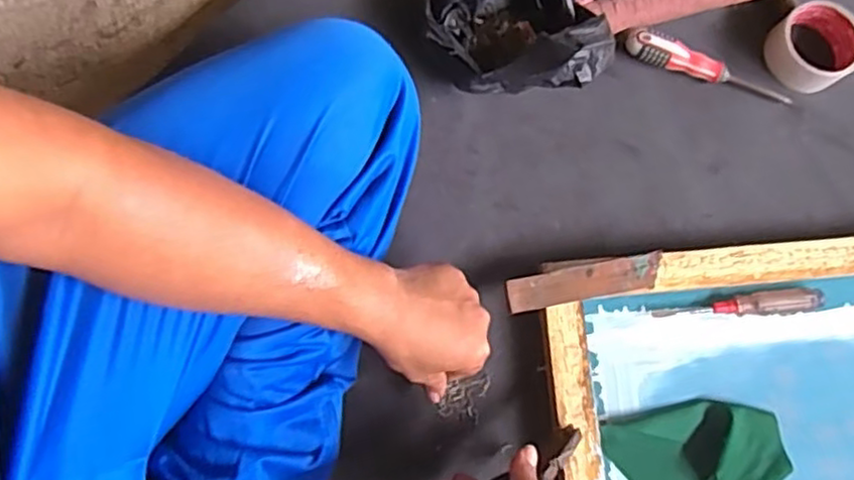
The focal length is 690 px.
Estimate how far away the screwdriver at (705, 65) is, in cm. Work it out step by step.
Edges: (621, 44), (791, 99)
True size across the view ≈ 19.0 cm
Size in the image = √((791 − 621)² + (99 − 44)²) = 179 px
Depth = focal length × true size ÷ size in the image = 690 × 19.0 ÷ 179 = 73.2 cm
